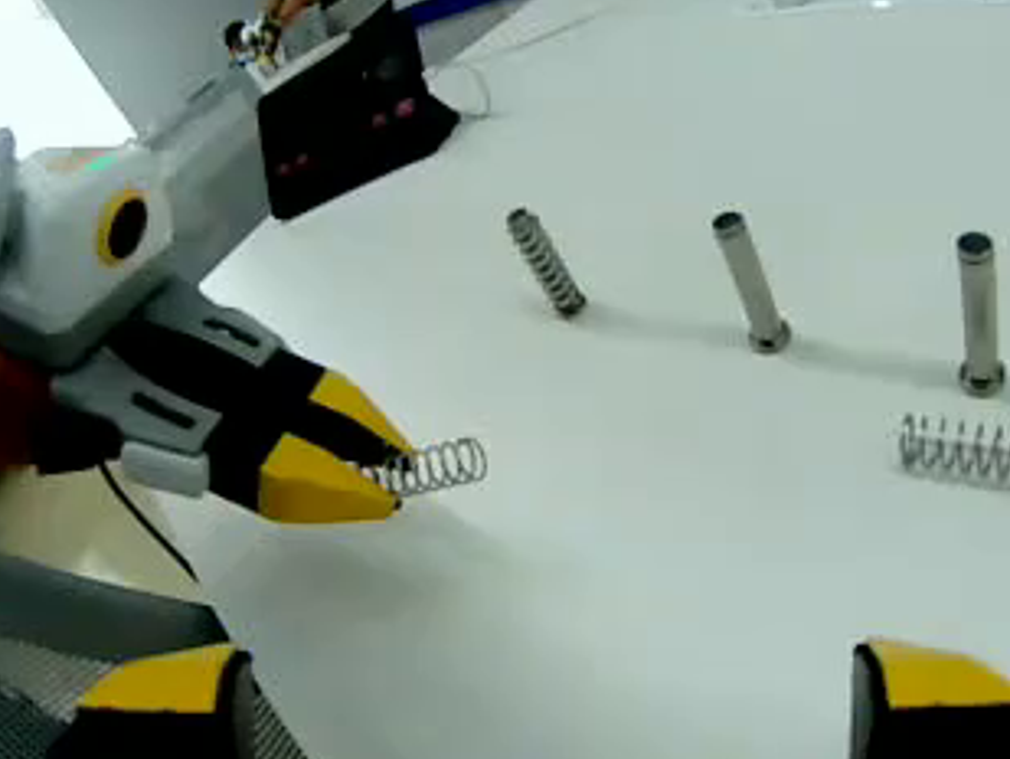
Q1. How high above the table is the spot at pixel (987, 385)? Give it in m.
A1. 0.000

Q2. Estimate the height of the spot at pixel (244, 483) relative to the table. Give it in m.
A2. 0.078

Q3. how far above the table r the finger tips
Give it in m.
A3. 0.070

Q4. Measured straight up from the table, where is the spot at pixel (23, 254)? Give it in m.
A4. 0.181

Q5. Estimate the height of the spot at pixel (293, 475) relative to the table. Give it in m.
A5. 0.071

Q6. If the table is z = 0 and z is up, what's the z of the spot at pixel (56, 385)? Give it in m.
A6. 0.141

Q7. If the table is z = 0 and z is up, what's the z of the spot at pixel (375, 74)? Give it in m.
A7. 0.081

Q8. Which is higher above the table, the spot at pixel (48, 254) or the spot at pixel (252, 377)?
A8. spot at pixel (48, 254)

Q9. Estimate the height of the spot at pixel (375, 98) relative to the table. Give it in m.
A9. 0.062

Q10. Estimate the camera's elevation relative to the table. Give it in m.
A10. 0.187

